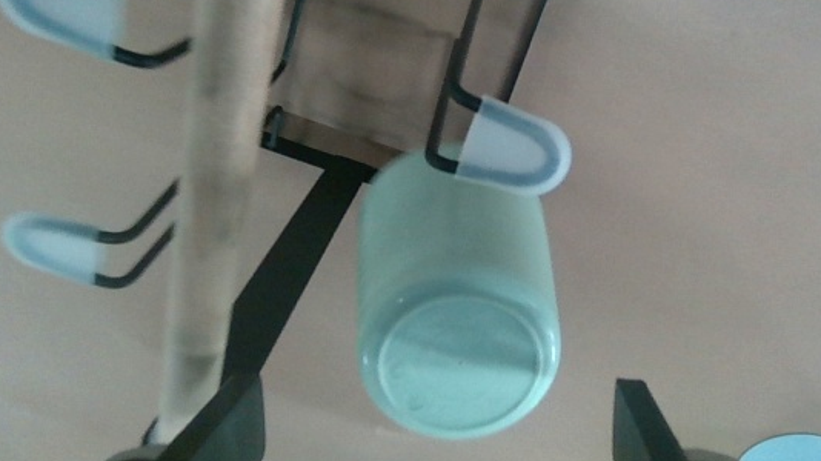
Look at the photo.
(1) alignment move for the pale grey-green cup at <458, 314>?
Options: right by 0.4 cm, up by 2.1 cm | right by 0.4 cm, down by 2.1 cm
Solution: right by 0.4 cm, up by 2.1 cm
